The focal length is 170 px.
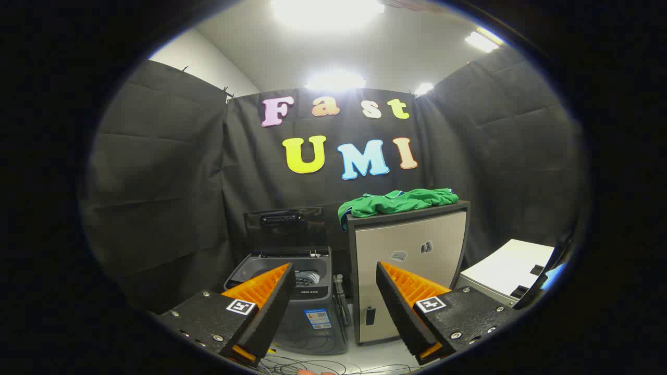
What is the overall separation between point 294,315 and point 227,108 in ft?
5.28

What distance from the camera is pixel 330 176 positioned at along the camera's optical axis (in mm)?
1245

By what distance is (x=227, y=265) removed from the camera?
2.690 ft

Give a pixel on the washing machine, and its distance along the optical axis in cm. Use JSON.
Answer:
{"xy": [299, 296], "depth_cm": 43.8}

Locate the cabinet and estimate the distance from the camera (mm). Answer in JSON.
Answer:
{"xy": [411, 260], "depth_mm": 442}

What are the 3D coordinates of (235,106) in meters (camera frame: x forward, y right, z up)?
(1.041, -0.843, 0.838)

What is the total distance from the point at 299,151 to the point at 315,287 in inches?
41.57

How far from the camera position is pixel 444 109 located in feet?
3.43

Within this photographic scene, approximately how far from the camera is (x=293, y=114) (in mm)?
1214

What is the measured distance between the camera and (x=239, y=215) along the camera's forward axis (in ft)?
3.32

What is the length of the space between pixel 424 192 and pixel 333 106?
1198 millimetres

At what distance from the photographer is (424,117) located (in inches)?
50.81

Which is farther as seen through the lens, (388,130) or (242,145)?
(388,130)

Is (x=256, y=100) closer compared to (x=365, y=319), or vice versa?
(x=365, y=319)

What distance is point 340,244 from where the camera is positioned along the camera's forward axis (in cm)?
118.2

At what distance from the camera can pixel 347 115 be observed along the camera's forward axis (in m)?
1.29

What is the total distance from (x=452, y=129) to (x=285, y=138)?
1.33m

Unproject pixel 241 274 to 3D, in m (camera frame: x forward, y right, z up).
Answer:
(0.503, -0.361, -0.348)

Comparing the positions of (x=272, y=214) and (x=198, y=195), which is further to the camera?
(x=198, y=195)
